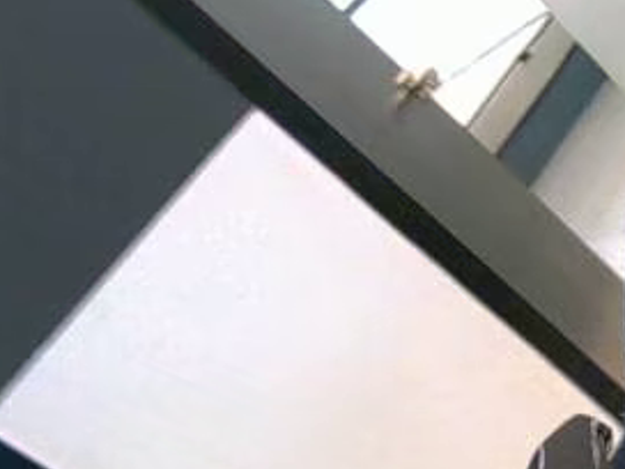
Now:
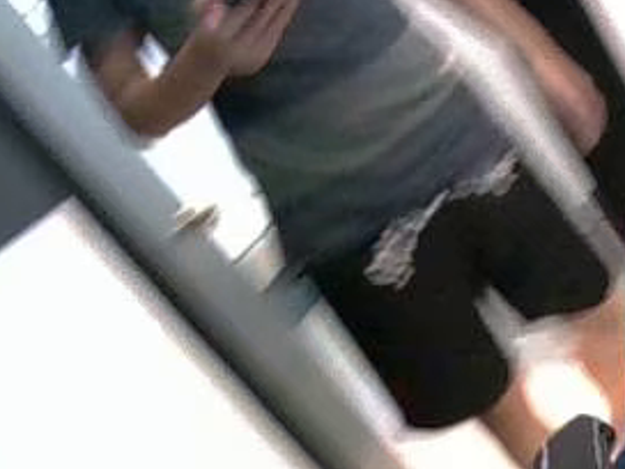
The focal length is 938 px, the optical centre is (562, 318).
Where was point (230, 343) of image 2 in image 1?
[433, 233]
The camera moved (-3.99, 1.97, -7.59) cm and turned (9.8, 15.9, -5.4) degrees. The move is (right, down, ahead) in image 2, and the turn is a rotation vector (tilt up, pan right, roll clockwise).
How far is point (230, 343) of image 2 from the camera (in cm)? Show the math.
Match in image 1: (433, 233)
Lens distortion: small
Without the rotation = (433, 233) rotated by (-9.8, -15.9, 5.4) degrees = (152, 369)
Shift in x = 152 - 230 = -78 px
Pixels from centre = 152 - 562 = -410 px
Depth = (focal length × move right - pixels from centre × move ahead) / shift = (938 × (-3.99) - (-410) × (-7.59)) / (-78) = (-3742.62 - 3111.9) / (-78) = -6854.52 / (-78) = 87.9 cm
